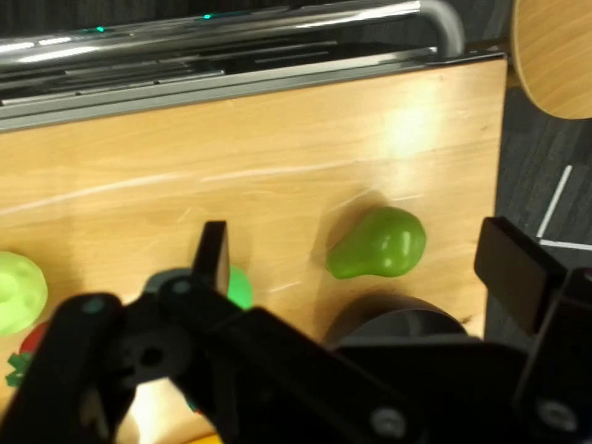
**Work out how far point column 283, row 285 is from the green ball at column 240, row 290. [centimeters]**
Around 5.0 cm, point to point.

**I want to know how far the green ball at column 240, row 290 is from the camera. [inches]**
Roughly 16.4 in from the viewpoint.

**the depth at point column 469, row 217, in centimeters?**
That's 46.9 cm.

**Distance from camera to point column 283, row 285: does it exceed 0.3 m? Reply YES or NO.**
YES

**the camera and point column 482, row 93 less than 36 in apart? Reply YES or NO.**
YES

